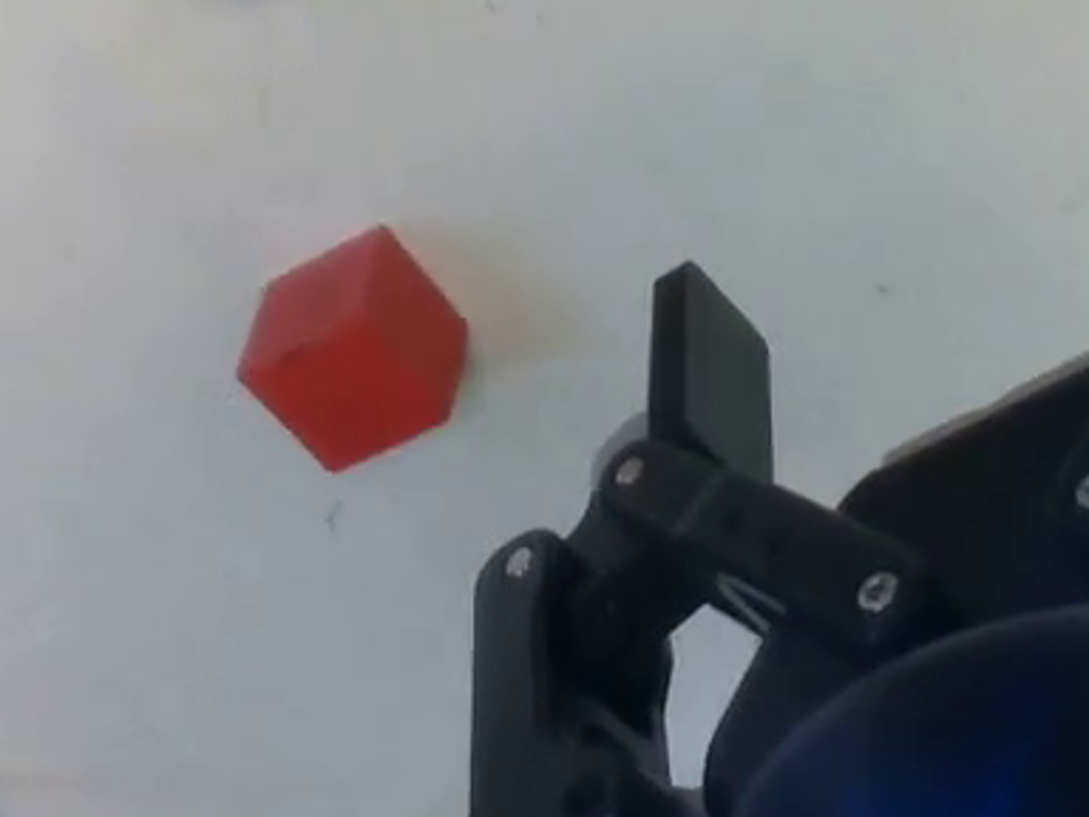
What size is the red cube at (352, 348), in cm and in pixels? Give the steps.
True size ≈ 7.0 cm
Opposite edges: (289, 273), (422, 432)
Size in pixels = √((422 - 289)² + (432 - 273)²) = 207 px
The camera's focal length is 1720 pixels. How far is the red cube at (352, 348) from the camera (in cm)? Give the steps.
Distance = focal length × true size / size in pixels = 1720 × 7.0 / 207 = 58.2 cm
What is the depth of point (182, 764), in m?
0.74
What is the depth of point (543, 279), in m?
0.58
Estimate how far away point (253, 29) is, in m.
0.52
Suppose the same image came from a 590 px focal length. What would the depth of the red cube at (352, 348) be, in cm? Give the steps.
Distance = focal length × true size / size in pixels = 590 × 7.0 / 207 = 20.0 cm
